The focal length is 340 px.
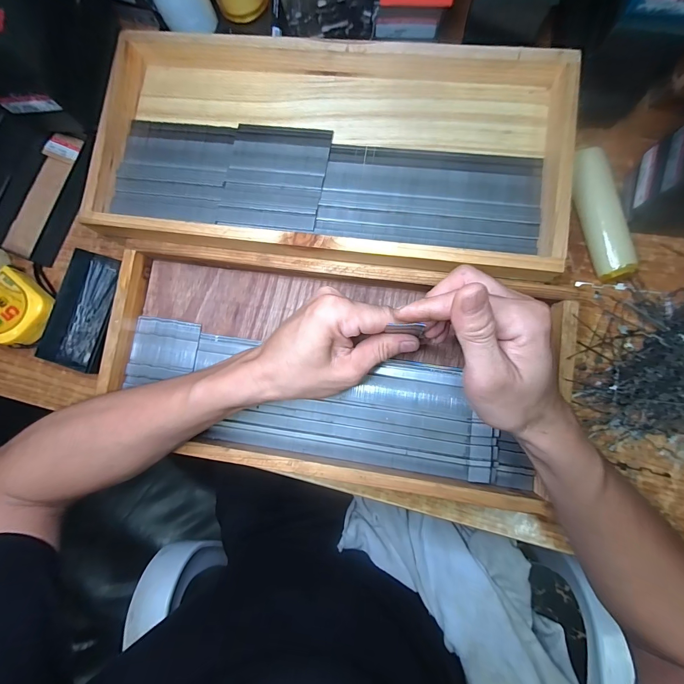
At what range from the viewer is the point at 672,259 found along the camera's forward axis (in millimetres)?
325

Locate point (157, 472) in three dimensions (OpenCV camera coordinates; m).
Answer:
(-0.391, 0.276, 0.720)

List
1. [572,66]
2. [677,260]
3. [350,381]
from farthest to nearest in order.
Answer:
[677,260], [572,66], [350,381]

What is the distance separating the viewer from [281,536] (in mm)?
494

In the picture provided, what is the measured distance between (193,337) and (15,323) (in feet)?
0.59

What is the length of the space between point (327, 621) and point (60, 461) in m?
0.28

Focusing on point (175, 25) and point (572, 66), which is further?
point (175, 25)

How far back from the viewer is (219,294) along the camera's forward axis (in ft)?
1.17

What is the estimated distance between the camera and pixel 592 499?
23.2cm

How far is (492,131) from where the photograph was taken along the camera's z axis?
0.32 m

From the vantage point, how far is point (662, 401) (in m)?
0.31

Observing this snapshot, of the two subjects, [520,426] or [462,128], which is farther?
[462,128]

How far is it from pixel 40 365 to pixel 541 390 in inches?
18.85

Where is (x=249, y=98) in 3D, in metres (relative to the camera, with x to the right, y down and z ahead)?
(-0.093, -0.247, 0.345)

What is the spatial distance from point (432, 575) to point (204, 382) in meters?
0.38

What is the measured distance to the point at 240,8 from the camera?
36.3cm

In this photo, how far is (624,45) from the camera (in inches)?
13.34

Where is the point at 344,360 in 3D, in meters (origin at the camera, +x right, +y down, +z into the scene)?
(0.002, 0.014, 0.260)

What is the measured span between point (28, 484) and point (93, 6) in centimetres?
46.7

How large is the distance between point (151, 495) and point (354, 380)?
674 millimetres

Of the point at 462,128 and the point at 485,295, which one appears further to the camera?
the point at 462,128

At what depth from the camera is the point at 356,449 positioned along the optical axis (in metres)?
0.33

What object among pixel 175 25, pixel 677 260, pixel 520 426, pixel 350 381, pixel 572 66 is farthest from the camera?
pixel 175 25
